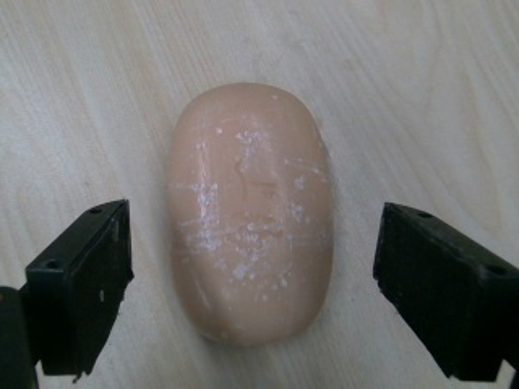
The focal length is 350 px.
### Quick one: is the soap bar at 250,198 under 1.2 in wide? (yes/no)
no

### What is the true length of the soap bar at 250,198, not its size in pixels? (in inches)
3.6 in

